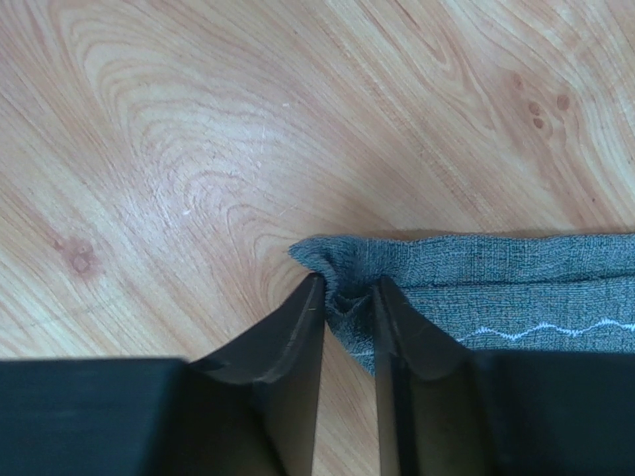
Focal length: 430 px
Operator: I'd like the distance from the camera to the spot at pixel [141, 192]. (Unit: inches) Tell me briefly.
Robot: Somewhere near 5.9 inches.
Operator: I'm checking: the napkin near [575, 287] further than 3 inches from the camera?
Robot: yes
Operator: I want to know how far the spot at pixel [391, 25] is from the camera. (Unit: inches) Tell me briefly.
Robot: About 5.6 inches.
